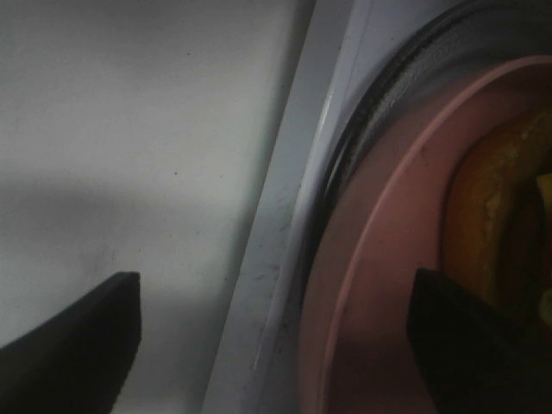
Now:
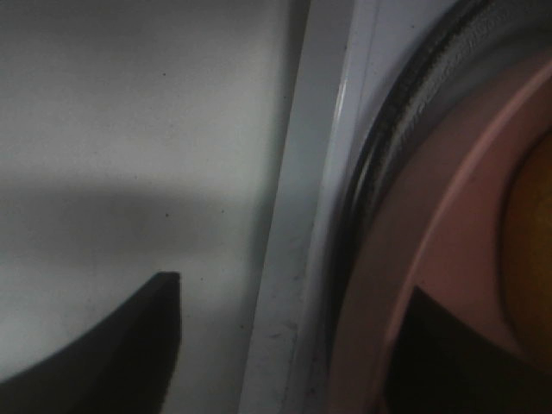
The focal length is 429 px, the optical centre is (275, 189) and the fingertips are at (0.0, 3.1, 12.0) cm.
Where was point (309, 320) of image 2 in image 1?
[289, 264]
